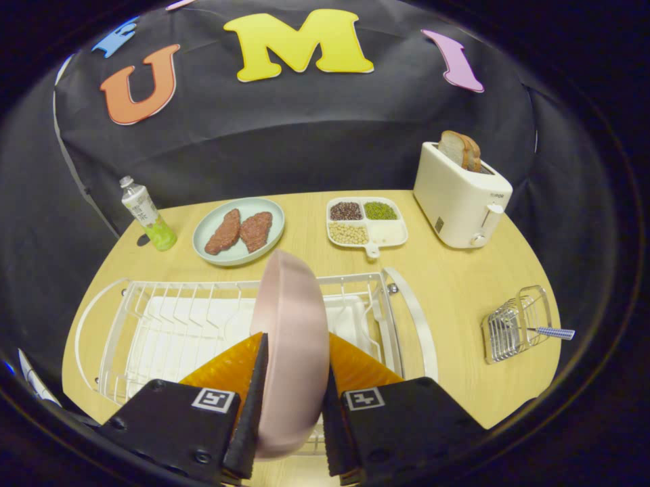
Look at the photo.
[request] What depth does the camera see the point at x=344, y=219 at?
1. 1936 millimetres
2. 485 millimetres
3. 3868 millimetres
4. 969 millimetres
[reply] 2
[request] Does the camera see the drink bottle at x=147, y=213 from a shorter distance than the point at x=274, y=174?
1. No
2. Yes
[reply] 2
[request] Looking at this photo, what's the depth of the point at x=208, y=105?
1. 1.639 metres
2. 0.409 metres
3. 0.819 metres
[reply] 2
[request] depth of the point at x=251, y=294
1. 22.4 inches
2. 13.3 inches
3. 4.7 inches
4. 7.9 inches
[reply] 2
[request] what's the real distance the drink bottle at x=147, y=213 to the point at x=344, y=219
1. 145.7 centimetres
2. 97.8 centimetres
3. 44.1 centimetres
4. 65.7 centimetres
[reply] 3
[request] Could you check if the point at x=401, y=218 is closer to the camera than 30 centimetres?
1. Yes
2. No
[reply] 2
